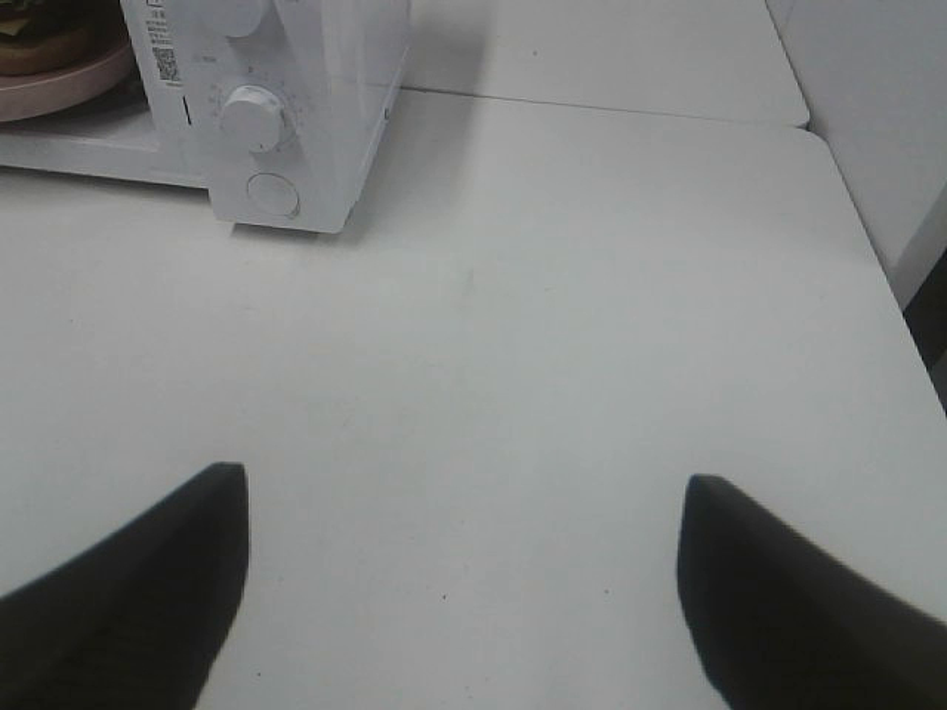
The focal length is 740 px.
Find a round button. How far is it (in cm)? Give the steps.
Location: (274, 195)
Edges: (247, 185), (299, 203)
Apparent span = sqrt((299 - 247)^2 + (203 - 185)^2) = 55 px
Real span: about 3.6 cm
Depth = focal length * real span / apparent span = 740 * 3.6 / 55 = 48.4 cm
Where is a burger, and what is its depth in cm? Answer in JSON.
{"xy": [48, 36], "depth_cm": 52.8}
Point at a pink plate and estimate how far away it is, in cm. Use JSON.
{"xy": [37, 95], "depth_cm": 50.1}
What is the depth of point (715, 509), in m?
0.109
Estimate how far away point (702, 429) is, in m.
0.434
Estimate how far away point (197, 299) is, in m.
0.490
